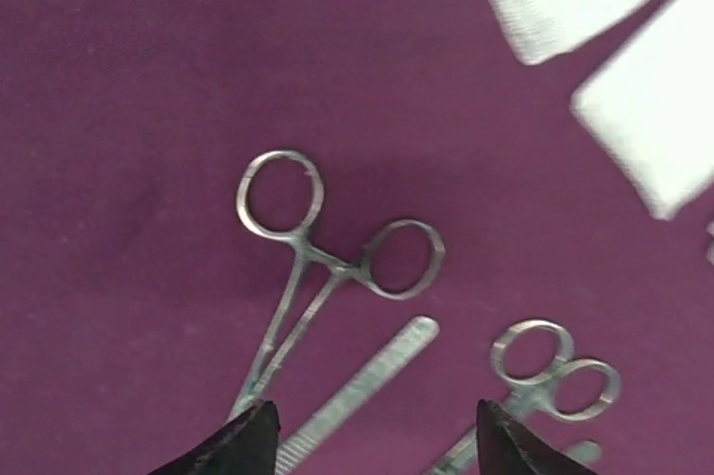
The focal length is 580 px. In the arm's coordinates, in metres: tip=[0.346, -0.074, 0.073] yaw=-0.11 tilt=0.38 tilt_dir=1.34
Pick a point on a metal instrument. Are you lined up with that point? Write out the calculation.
Metal instrument: at (416, 337)
Where the gripper would land: (376, 317)
Error right in the picture ≈ 0.013 m
Error up in the picture ≈ -0.008 m
Picture right, in the arm's axes = (cos(yaw), sin(yaw)) = (cos(-0.11), sin(-0.11)) = (0.994, -0.110)
Picture up, in the arm's axes = (-sin(yaw), cos(yaw)) = (0.110, 0.994)
Move = error right × picture right + error up × picture up = 0.013 × (0.994, -0.110) + (-0.008) × (0.110, 0.994) = (0.012, -0.009) m
Target = tip + move = (0.346, -0.074) + (0.012, -0.009) = (0.358, -0.083) m
Length of the move = √(0.012² + (-0.009)²) = 0.015 m
Lined up (within 0.02 m)? 0.015 < 0.02, so yes
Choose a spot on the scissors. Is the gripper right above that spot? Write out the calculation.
Scissors: at (530, 394)
Where the gripper would land: (376, 317)
Error right in the picture ≈ 0.055 m
Error up in the picture ≈ -0.033 m
Picture right, in the arm's axes = (cos(yaw), sin(yaw)) = (cos(-0.11), sin(-0.11)) = (0.994, -0.110)
Picture up, in the arm's axes = (-sin(yaw), cos(yaw)) = (0.110, 0.994)
Move = error right × picture right + error up × picture up = 0.055 × (0.994, -0.110) + (-0.033) × (0.110, 0.994) = (0.051, -0.039) m
Target = tip + move = (0.346, -0.074) + (0.051, -0.039) = (0.397, -0.113) m
Length of the move = √(0.051² + (-0.039)²) = 0.064 m
Lined up (within 0.02 m)? 0.064 ≥ 0.02, so no
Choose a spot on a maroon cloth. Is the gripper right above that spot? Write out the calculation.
Maroon cloth: at (106, 89)
Where the gripper would land: (376, 317)
Error right in the picture ≈ -0.072 m
Error up in the picture ≈ 0.072 m
Picture right, in the arm's axes = (cos(yaw), sin(yaw)) = (cos(-0.11), sin(-0.11)) = (0.994, -0.110)
Picture up, in the arm's axes = (-sin(yaw), cos(yaw)) = (0.110, 0.994)
Move = error right × picture right + error up × picture up = -0.072 × (0.994, -0.110) + 0.072 × (0.110, 0.994) = (-0.064, 0.079) m
Target = tip + move = (0.346, -0.074) + (-0.064, 0.079) = (0.282, 0.005) m
Length of the move = √((-0.064)² + 0.079²) = 0.102 m
Lined up (within 0.02 m)? 0.102 ≥ 0.02, so no
